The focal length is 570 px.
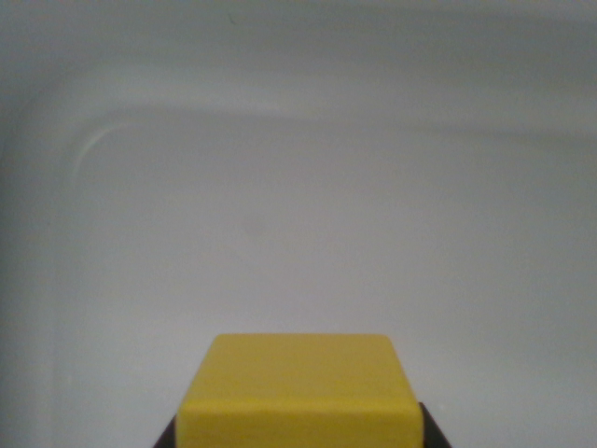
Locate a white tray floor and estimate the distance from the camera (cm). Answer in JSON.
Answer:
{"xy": [308, 243], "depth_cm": 35.2}

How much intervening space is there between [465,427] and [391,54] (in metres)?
0.236

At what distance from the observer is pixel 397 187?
1.136 ft

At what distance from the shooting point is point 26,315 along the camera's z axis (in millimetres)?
358

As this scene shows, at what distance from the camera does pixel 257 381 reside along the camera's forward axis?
10.8 centimetres

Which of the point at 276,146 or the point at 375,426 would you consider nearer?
the point at 375,426

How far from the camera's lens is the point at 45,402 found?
367mm

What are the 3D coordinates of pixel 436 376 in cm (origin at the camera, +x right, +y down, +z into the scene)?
(8.4, 9.2, 36.2)

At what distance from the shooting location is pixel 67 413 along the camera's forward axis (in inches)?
14.54

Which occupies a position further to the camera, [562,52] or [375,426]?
[562,52]

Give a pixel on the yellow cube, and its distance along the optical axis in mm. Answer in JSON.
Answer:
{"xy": [298, 387], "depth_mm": 105}

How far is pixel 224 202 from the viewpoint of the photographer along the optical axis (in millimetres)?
349

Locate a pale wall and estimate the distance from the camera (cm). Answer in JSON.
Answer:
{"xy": [298, 47], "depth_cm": 33.2}

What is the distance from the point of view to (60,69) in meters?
0.329

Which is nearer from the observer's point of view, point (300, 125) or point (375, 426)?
point (375, 426)

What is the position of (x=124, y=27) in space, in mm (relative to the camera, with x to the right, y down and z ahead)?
(-100, -114, 324)

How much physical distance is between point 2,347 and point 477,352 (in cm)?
29.6

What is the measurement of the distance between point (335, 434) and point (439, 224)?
0.266m

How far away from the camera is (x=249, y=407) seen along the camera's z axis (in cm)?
9.8

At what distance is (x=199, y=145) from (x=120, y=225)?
0.070m
